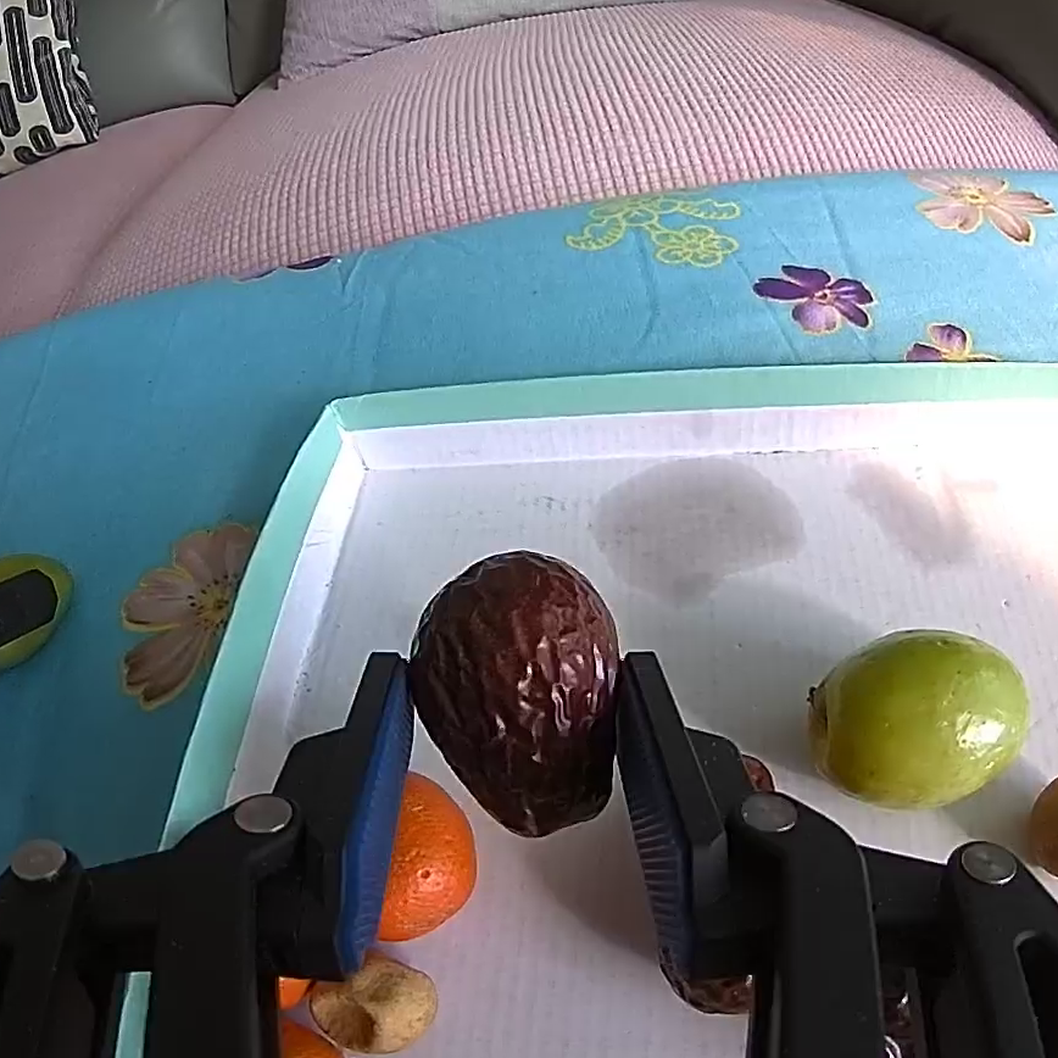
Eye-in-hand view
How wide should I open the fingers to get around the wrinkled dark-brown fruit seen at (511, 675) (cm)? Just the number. 3.1
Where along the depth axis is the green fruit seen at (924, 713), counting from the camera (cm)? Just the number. 12.5
